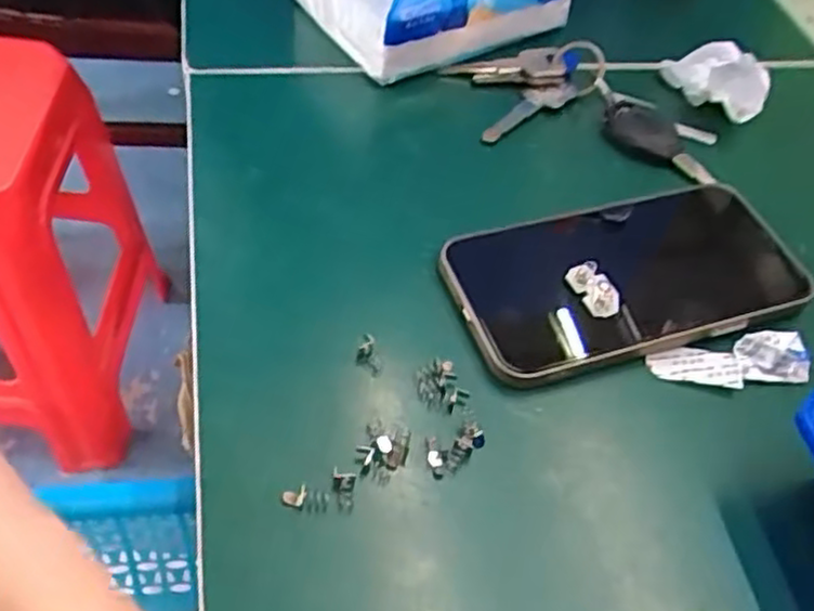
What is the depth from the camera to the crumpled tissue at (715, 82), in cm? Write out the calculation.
Edges: (661, 62), (764, 105)
Actual span across the view ~ 6.1 cm
Span in pixels = sqrt((764 - 661)**2 + (105 - 62)**2) = 112 px
Focal length ~ 780 px
Depth = focal length * actual span / span in pixels = 780 * 6.1 / 112 = 42.5 cm
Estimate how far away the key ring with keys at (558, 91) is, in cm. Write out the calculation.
Edges: (439, 72), (715, 182)
Actual span across the view ~ 15.8 cm
Span in pixels = sqrt((715 - 439)**2 + (182 - 72)**2) = 297 px
Depth = focal length * actual span / span in pixels = 780 * 15.8 / 297 = 41.5 cm
